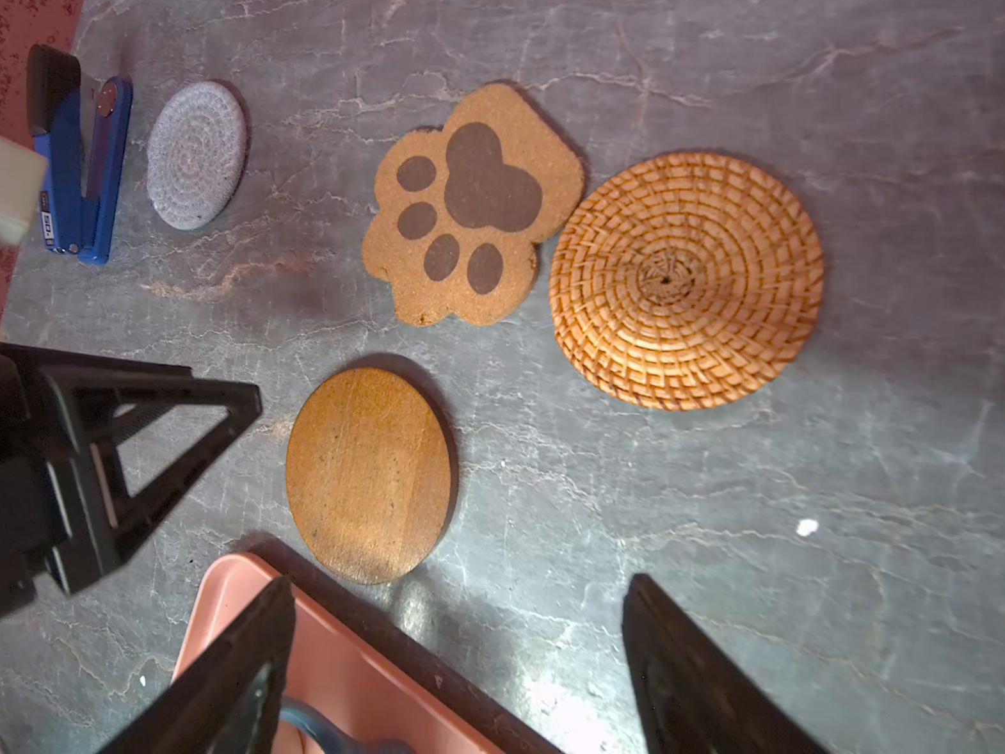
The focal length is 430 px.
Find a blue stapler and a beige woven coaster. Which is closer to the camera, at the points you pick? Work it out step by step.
Blue stapler: pixel (78, 219), depth ≈ 35.3 cm
Beige woven coaster: pixel (688, 256), depth ≈ 18.7 cm
Depths: 18.7 < 35.3
Closer: beige woven coaster
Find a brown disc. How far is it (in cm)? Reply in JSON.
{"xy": [368, 461], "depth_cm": 23.9}
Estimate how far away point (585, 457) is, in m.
0.203
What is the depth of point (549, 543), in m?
0.207
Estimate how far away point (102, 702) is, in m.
0.328
